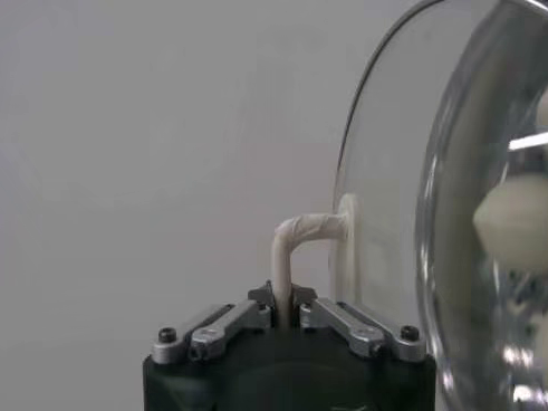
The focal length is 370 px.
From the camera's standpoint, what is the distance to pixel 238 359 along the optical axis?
0.150 metres

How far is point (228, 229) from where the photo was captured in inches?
22.63

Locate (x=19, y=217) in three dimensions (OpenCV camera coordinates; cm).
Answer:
(-40.9, 1.9, 56.7)

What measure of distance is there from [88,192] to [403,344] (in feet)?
1.814

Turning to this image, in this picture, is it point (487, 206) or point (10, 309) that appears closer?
point (487, 206)

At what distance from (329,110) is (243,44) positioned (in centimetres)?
17.8

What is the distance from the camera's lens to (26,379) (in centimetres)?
55.0

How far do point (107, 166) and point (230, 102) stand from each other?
0.223m

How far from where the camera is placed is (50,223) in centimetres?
57.0

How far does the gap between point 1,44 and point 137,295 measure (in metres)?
0.465

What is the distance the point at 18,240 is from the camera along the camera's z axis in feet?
1.854

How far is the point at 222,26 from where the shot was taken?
0.601 metres

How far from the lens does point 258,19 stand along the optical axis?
606 millimetres

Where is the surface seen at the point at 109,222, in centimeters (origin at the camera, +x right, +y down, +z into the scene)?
(-26.1, 2.7, 57.1)

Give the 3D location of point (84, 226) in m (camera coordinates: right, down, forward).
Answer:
(-0.303, 0.033, 0.570)

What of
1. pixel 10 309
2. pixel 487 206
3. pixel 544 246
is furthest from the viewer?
pixel 10 309

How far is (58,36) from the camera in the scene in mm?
578

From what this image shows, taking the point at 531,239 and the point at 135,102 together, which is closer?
the point at 531,239

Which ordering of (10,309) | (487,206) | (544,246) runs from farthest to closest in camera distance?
(10,309), (487,206), (544,246)

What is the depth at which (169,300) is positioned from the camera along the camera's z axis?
56.1 centimetres

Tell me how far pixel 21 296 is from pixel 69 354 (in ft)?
0.394

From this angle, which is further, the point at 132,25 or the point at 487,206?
the point at 132,25

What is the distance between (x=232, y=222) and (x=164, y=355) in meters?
0.432
